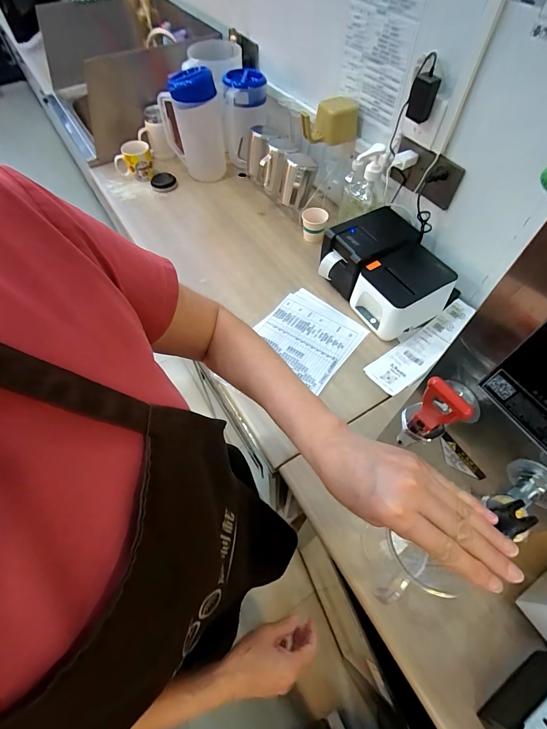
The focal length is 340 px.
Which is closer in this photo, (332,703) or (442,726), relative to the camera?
(442,726)

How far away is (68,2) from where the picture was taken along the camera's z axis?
1.38 metres

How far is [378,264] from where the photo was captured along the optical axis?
29.41 inches

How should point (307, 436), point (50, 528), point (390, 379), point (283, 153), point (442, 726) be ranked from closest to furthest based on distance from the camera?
point (50, 528)
point (307, 436)
point (442, 726)
point (390, 379)
point (283, 153)

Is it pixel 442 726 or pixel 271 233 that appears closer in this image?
pixel 442 726

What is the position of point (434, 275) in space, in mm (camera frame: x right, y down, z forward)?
(341, -190, 718)

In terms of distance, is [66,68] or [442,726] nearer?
[442,726]

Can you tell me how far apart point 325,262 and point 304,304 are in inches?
4.41

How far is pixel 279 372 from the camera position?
0.37 m

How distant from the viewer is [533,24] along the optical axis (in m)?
0.50

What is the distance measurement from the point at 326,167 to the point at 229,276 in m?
0.41

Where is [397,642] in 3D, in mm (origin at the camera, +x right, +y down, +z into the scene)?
(173, 389, 472)

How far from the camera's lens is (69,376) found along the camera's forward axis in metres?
0.21

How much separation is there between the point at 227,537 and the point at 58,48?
6.400 ft

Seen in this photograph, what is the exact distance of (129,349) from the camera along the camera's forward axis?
260 mm

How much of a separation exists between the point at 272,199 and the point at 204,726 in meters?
1.68

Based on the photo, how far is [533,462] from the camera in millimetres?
320

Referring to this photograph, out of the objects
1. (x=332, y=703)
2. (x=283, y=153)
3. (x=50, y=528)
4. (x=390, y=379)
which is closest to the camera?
(x=50, y=528)

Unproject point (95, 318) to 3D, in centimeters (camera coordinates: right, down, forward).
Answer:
(-12.8, -3.3, 24.3)

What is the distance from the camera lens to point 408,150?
752mm

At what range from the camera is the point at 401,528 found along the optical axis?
0.802 ft

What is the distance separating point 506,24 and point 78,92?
152.7 centimetres

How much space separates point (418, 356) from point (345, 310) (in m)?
0.20
